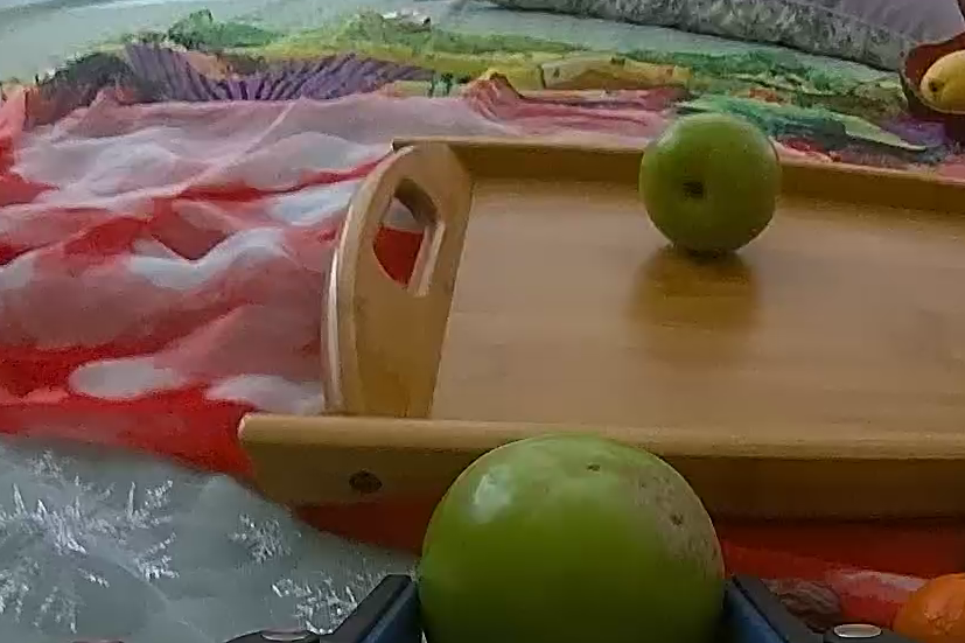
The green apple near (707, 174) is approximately 5.5 cm in width.
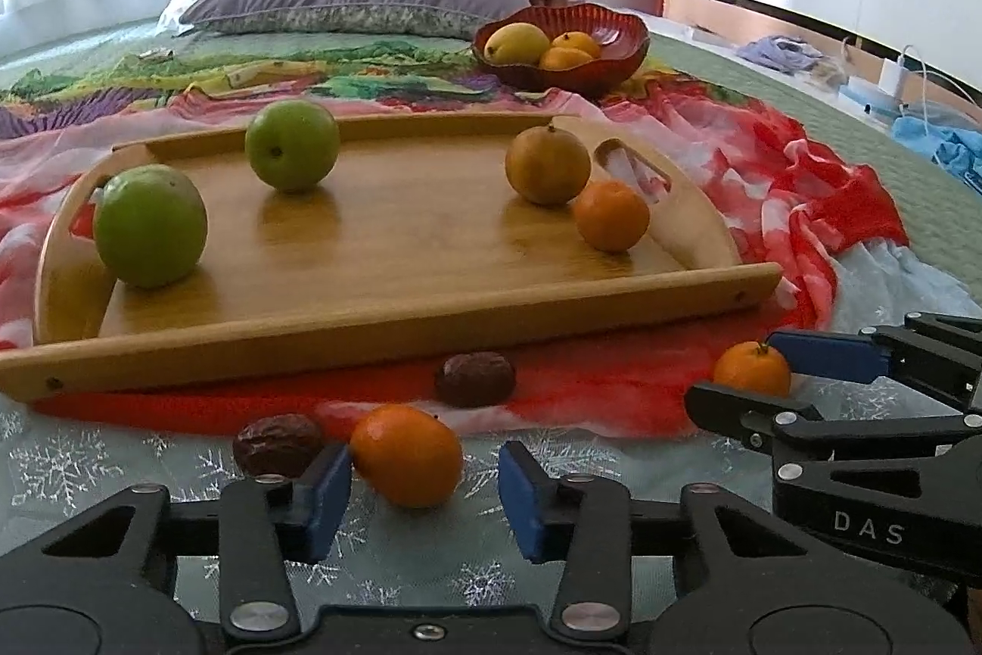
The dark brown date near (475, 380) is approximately 2.0 cm in width.
